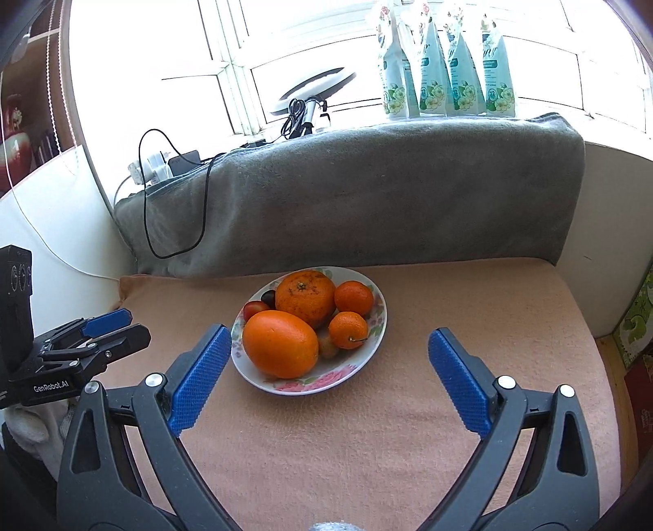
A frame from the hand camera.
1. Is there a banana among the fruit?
No, there isn't.
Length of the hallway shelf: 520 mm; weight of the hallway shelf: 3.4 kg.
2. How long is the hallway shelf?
The hallway shelf is 520 mm long.
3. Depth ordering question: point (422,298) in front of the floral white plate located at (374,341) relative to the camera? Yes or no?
No.
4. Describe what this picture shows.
Robot grippers with blue pads reach toward a plate of mostly orange fruit on a pinkish-tan cloth, with a grey blanket and a bright window behind it.
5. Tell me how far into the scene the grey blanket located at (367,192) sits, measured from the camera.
0.269 metres or so.
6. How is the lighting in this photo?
Bright daylight comes through the window at the back and washes out the view outside.
